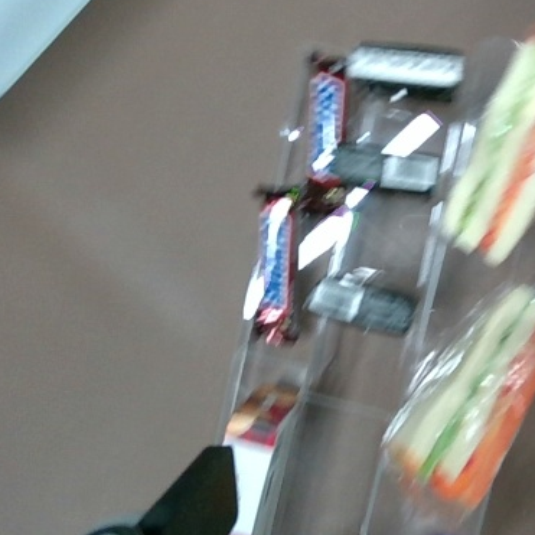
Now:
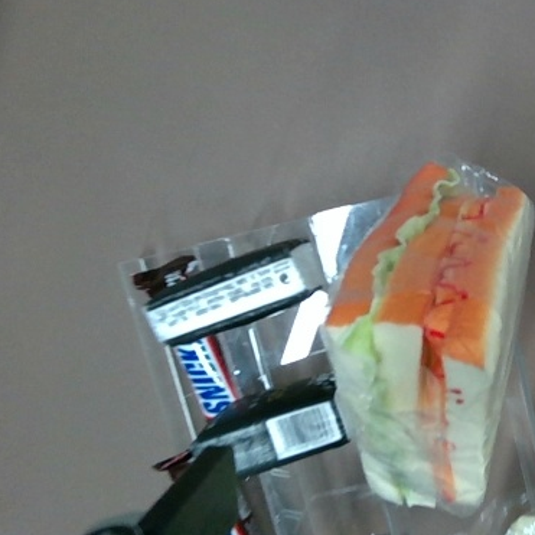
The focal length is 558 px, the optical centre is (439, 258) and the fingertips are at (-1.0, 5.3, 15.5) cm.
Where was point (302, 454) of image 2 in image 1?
[397, 190]
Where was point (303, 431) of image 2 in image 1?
[411, 171]
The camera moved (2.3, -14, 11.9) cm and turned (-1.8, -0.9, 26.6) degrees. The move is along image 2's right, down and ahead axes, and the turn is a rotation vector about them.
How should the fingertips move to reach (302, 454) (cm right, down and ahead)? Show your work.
In image 1: (397, 190)
Lens distortion: small
Corrected for the turn = (397, 190) rotated by (1.8, 0.9, -26.6) degrees = (375, 197)
Shift in y = 197 − 454 = -257 px
Pixels from centre = 197 − 258 = -61 px
Depth = (focal length × move down − pixels from centre × move ahead) ÷ shift = (558 × (-14) − (-61) × 11.9) ÷ (-257) = (-7812 − (-725.9)) ÷ (-257) = -7086.1 ÷ (-257) = 27.6 cm
Right of the camera = (x − centre x) × depth ÷ focal length = (302 − 439) × 27.6 ÷ 558 = -6.8 cm
Down from the camera = (y − centre y) × depth ÷ focal length = (454 − 258) × 27.6 ÷ 558 = 9.7 cm
From the fingertips = (right, down, depth) − fingertips = (-6.8, 9.7, 27.6) − (-1.0, 5.3, 15.5) = (-5.8, 4.4, 12.1) cm
Between the fingers? no
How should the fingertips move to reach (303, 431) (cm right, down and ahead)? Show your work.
In image 1: (411, 171)
Lens distortion: small
Corrected for the turn = (411, 171) rotated by (1.8, 0.9, -26.6) degrees = (379, 174)
Shift in y = 174 − 431 = -257 px
Pixels from centre = 174 − 258 = -84 px
Depth = (focal length × move down − pixels from centre × move ahead) ÷ shift = (558 × (-14) − (-84) × 11.9) ÷ (-257) = (-7812 − (-999.6)) ÷ (-257) = -6812.4 ÷ (-257) = 26.5 cm
Right of the camera = (x − centre x) × depth ÷ focal length = (303 − 439) × 26.5 ÷ 558 = -6.5 cm
Down from the camera = (y − centre y) × depth ÷ focal length = (431 − 258) × 26.5 ÷ 558 = 8.2 cm
From the fingertips = (right, down, depth) − fingertips = (-6.5, 8.2, 26.5) − (-1.0, 5.3, 15.5) = (-5.5, 2.9, 11.0) cm
Between the fingers? no
